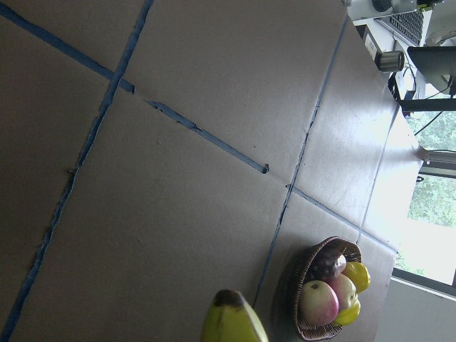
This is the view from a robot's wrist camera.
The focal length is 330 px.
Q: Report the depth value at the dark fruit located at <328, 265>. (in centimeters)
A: Around 68.2cm.
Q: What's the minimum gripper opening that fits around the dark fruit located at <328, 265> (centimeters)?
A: Around 8.3cm.
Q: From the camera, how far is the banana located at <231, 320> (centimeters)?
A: Around 14.1cm.
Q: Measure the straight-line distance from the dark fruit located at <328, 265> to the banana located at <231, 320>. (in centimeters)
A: Around 59.3cm.
